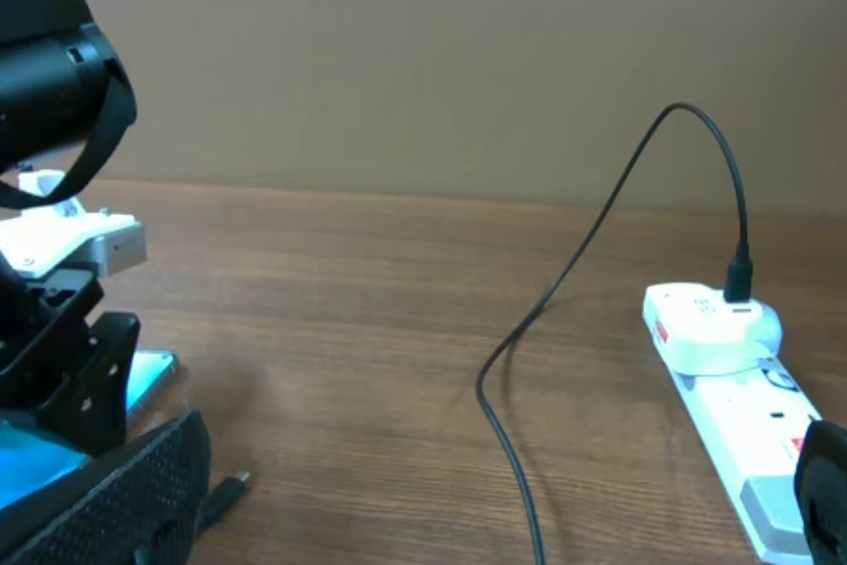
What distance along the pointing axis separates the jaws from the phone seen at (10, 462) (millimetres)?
155 millimetres
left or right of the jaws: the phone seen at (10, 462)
left
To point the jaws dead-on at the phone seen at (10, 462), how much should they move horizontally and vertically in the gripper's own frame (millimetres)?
251 millimetres to the left, 166 millimetres down
